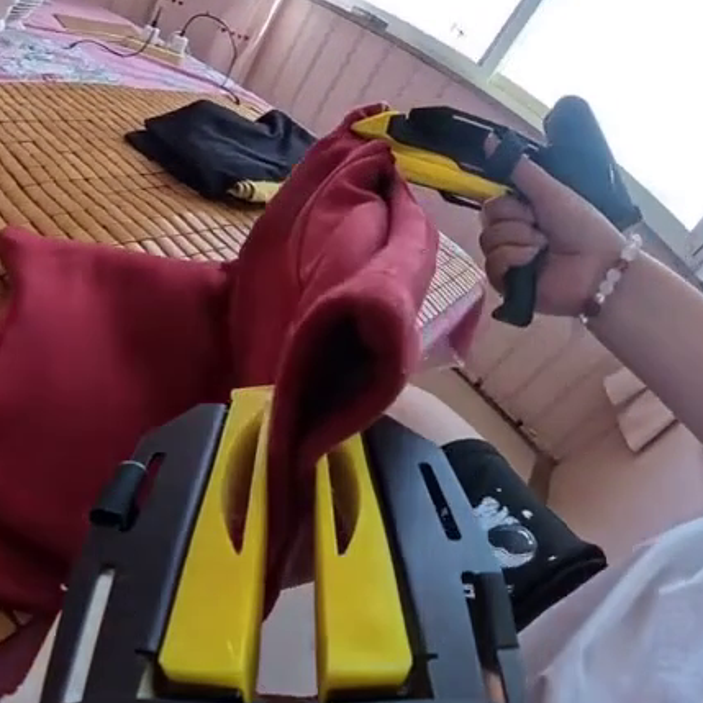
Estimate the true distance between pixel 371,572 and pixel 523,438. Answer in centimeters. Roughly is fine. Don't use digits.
two hundred five centimetres

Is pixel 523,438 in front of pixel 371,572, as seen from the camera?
no

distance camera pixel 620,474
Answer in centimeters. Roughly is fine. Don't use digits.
one hundred forty-two centimetres

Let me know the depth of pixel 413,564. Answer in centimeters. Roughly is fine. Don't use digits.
seven centimetres

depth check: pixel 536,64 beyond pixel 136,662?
yes

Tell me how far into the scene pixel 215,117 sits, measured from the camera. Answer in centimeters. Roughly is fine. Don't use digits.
seventy-eight centimetres

